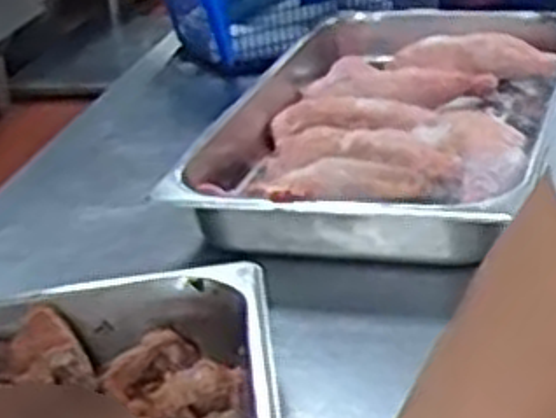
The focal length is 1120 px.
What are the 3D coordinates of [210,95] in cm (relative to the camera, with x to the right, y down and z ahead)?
(-7.7, -13.2, 130.1)

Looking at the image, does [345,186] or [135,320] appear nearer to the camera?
[135,320]

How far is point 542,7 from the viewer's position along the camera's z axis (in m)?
1.247

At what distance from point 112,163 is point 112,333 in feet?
1.259

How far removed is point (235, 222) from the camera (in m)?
0.927

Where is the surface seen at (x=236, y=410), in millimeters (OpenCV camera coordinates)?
(-25, 125, 717)

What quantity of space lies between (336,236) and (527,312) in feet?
1.752

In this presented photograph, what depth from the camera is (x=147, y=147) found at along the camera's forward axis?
1201mm

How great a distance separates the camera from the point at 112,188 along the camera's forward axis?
3.559 feet

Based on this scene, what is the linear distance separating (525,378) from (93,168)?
0.840 meters

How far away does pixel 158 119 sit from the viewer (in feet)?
4.109

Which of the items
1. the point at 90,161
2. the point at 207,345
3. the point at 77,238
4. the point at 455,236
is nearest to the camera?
the point at 207,345

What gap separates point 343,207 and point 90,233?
24.8cm

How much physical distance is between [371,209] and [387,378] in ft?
0.567

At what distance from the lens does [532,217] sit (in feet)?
1.292

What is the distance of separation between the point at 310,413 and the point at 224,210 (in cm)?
21.9

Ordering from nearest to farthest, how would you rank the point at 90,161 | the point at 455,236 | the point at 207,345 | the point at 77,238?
the point at 207,345 < the point at 455,236 < the point at 77,238 < the point at 90,161

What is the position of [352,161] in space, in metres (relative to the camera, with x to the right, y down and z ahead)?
(0.067, -0.042, 1.004)

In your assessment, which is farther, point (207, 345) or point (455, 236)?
point (455, 236)

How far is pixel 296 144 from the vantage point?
1073 millimetres

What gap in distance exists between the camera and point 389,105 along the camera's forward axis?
3.638 feet

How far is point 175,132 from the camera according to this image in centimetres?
123.1

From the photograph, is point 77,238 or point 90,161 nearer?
point 77,238
